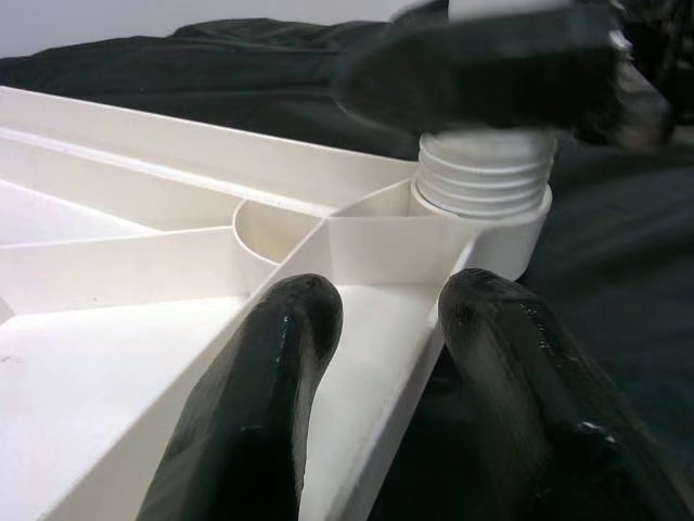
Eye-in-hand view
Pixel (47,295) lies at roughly 6.9 in from the camera.
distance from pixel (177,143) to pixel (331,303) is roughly 7.6 in
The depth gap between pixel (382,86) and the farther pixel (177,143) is 4.3 in.
